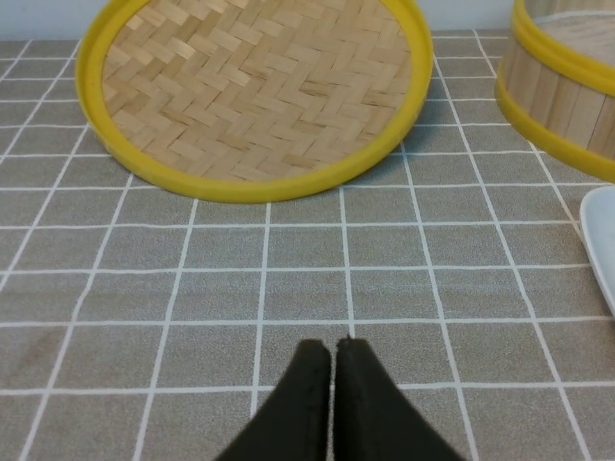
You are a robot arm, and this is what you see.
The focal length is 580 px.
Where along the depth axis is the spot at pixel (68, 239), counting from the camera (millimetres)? 348 millimetres
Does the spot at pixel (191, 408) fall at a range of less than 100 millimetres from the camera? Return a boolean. False
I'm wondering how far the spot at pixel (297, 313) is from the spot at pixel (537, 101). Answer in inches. 9.5 inches
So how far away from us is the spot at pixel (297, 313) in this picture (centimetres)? 30.3 centimetres
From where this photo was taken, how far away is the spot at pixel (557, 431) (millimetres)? 251 millimetres
